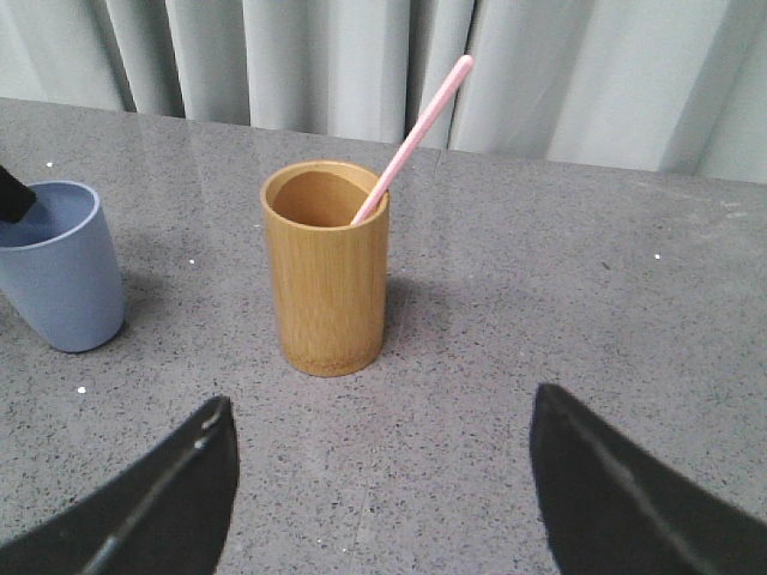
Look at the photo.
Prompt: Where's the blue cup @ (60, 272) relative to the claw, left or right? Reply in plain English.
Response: To bring the tool in line with the blue cup @ (60, 272), nudge it left.

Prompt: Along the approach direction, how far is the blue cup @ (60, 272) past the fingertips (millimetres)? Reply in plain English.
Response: The forward distance from the fingertips along the approach axis to the blue cup @ (60, 272) is 244 millimetres.

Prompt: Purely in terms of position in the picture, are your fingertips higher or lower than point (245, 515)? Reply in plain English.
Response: The fingertips are higher in the picture.

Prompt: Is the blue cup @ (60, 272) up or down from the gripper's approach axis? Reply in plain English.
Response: For pointing at the blue cup @ (60, 272), the required vertical shift in the gripper's own frame is down.

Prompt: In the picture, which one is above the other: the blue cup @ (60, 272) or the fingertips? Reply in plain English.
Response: In the picture, the blue cup @ (60, 272) is above the fingertips.

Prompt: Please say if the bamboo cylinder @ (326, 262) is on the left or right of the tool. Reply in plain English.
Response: In this image, the bamboo cylinder @ (326, 262) sits on the gripper's left.

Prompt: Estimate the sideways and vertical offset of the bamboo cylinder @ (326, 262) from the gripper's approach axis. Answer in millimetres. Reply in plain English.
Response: To line the gripper up with the bamboo cylinder @ (326, 262) in its own frame, it should move 36 millimetres to the left and 44 millimetres down.

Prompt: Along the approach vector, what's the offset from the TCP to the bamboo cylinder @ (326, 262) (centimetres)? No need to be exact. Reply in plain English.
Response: Moving straight along its axis, the tool tip reaches the level of the bamboo cylinder @ (326, 262) after 23 centimetres.

